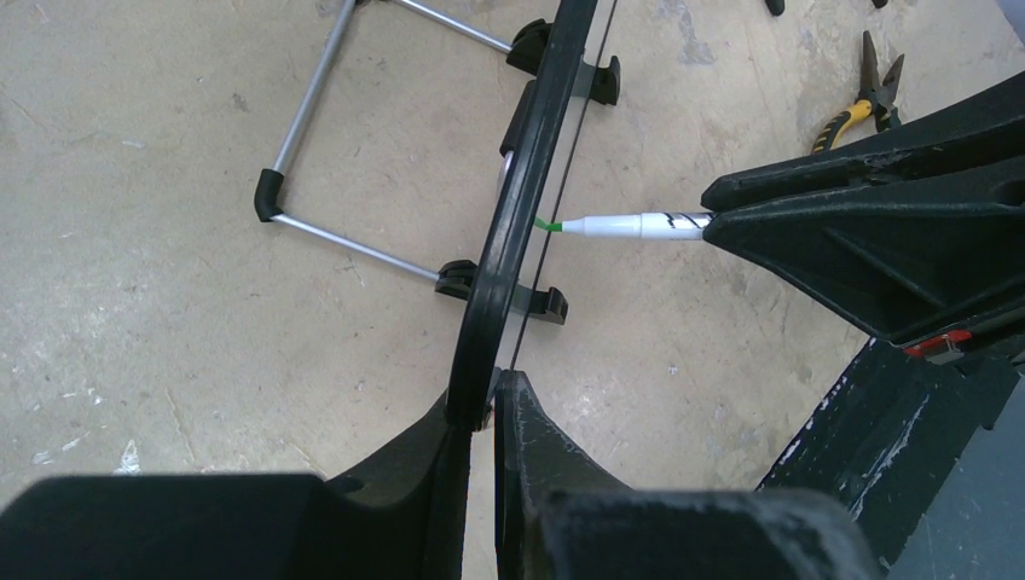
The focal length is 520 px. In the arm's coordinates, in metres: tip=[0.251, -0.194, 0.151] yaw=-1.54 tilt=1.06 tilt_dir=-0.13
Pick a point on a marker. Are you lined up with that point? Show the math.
Marker: at (649, 226)
Where the gripper would land if lowered vertically: (430, 388)
Error right in the picture ≈ 0.061 m
Error up in the picture ≈ 0.056 m
Picture right, in the arm's axes = (cos(yaw), sin(yaw)) = (cos(-1.54), sin(-1.54)) = (0.031, -1.000)
Picture up, in the arm's axes = (-sin(yaw), cos(yaw)) = (1.000, 0.031)
Move = error right × picture right + error up × picture up = 0.061 × (0.031, -1.000) + 0.056 × (1.000, 0.031) = (0.058, -0.059) m
Goal = tip + move = (0.251, -0.194) + (0.058, -0.059) = (0.309, -0.253) m
Distance to move = √(0.058² + (-0.059)²) = 0.083 m
Lined up (within 0.02 m)? 0.083 ≥ 0.02, so no
